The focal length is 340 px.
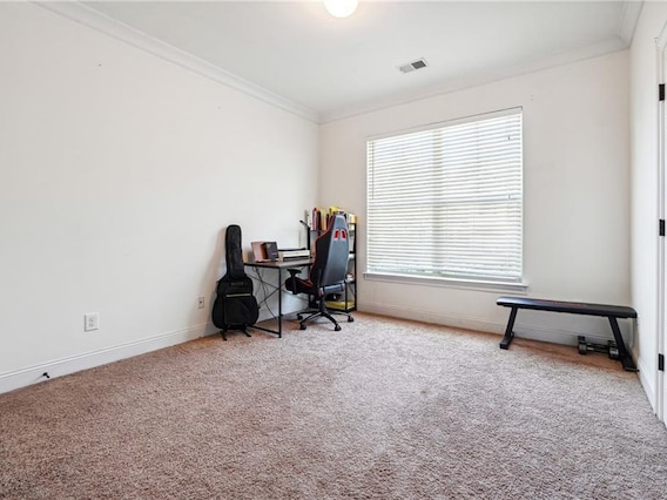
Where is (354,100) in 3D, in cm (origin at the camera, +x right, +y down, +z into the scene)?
(26, -181, 407)

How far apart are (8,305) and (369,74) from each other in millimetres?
3418

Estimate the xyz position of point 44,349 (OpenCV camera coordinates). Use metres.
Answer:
(-1.93, 0.66, 2.34)

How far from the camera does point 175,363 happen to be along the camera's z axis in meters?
2.61

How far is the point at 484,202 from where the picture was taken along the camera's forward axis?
3402 millimetres

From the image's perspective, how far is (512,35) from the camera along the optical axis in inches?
105

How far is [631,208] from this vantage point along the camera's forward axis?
8.51 feet

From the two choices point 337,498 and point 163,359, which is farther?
point 163,359

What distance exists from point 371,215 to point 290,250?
113 cm

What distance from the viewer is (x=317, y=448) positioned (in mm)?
1523

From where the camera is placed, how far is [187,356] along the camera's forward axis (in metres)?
2.77

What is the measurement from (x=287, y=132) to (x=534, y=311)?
11.0 feet

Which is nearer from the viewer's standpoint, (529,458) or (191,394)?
(529,458)

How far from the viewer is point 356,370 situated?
244 centimetres

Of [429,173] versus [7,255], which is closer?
[7,255]

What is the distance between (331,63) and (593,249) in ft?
9.45

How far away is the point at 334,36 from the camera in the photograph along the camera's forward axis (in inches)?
108

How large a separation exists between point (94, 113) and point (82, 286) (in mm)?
1270

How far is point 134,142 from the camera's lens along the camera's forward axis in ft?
9.08

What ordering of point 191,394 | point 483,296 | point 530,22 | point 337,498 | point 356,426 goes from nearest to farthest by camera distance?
point 337,498, point 356,426, point 191,394, point 530,22, point 483,296

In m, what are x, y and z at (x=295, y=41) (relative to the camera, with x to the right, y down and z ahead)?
(-0.31, -1.74, 2.83)

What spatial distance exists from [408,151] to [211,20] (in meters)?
2.31

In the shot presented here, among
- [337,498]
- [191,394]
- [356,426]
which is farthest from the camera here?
[191,394]
